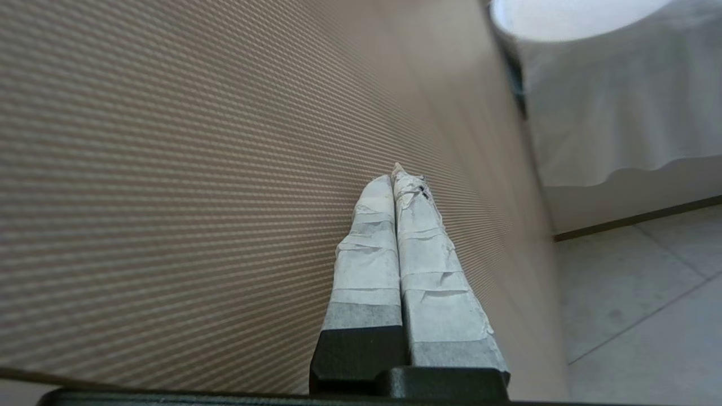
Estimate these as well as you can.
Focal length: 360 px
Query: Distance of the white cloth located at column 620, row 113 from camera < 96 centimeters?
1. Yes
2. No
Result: 1.
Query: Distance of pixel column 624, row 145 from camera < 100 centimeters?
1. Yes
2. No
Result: 1.
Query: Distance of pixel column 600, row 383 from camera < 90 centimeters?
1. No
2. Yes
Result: 2.
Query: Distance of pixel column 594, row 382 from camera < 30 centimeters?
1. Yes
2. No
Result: 2.
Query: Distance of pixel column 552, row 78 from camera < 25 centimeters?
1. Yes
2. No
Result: 2.
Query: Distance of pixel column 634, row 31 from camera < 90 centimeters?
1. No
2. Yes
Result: 2.
